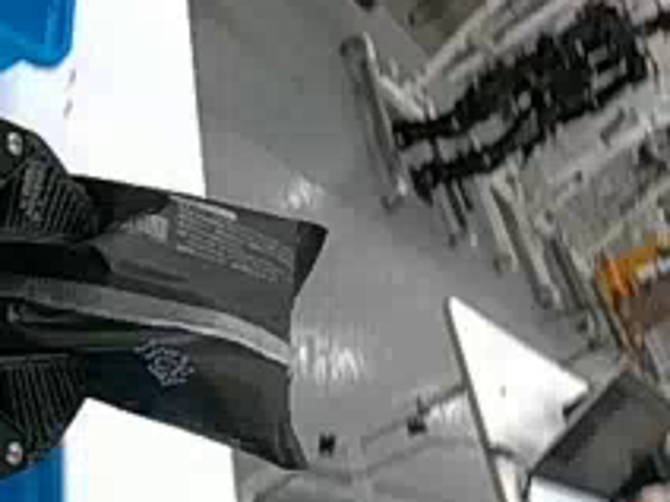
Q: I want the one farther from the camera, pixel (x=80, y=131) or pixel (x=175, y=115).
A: pixel (x=175, y=115)
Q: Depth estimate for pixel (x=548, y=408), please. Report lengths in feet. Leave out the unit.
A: 4.3
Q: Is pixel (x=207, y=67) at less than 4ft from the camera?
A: no
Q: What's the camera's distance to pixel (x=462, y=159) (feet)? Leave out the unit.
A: 11.0
